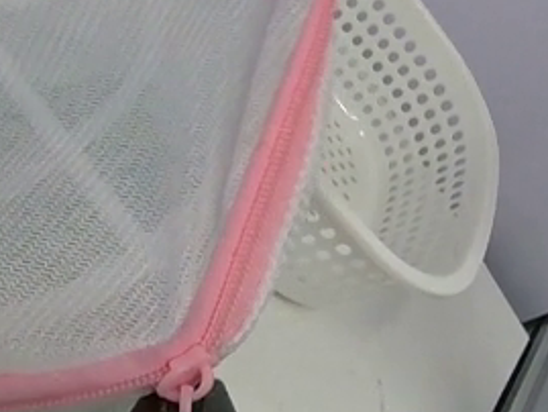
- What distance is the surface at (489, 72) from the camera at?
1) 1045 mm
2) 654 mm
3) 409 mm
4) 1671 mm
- 2) 654 mm
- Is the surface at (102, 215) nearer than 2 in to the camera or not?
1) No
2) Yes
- 1) No
